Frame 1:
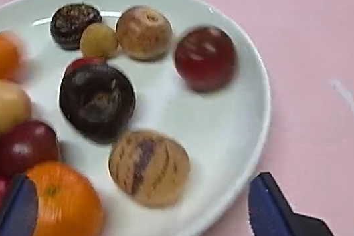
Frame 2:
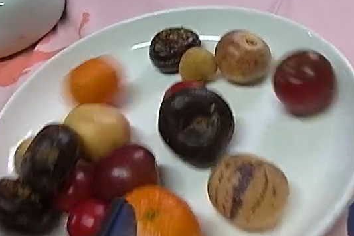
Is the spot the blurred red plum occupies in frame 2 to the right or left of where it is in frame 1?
right

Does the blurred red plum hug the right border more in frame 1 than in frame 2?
no

